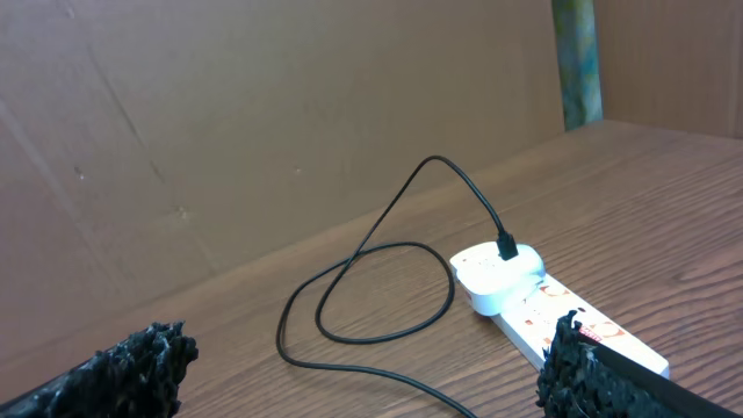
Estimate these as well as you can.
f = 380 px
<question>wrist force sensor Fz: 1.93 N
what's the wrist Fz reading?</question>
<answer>1.93 N</answer>
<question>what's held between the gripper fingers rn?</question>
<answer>Nothing, they're open and empty</answer>
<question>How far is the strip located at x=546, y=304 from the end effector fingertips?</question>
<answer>approx 10.1 in</answer>
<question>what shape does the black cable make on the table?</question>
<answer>It curves into a loop that crosses over itself.</answer>
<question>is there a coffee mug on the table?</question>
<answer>No, no mug in view</answer>
